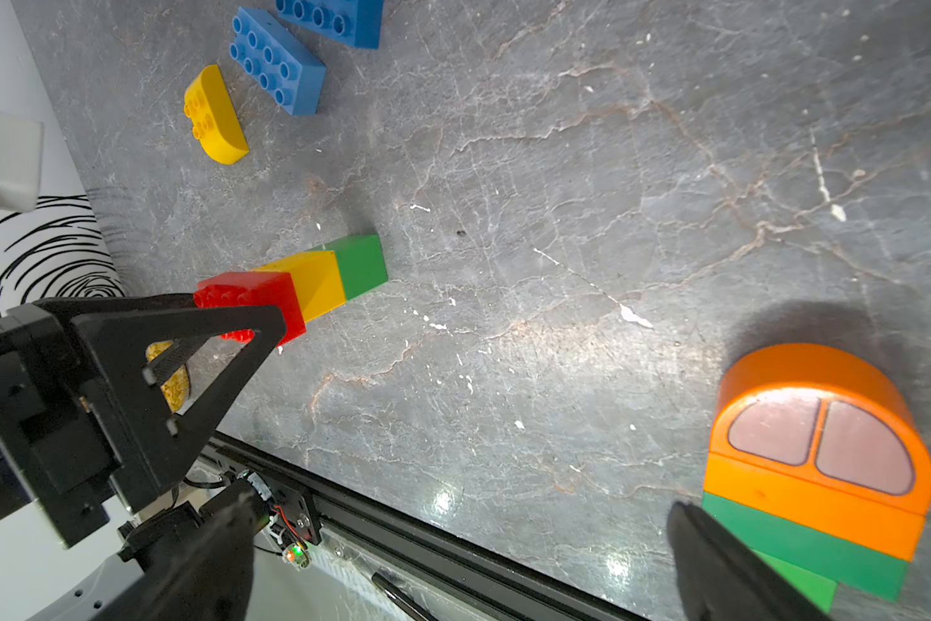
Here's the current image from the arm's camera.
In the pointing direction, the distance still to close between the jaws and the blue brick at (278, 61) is 23.0 centimeters.
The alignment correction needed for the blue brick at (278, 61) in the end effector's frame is 11.6 centimeters to the left and 8.5 centimeters up.
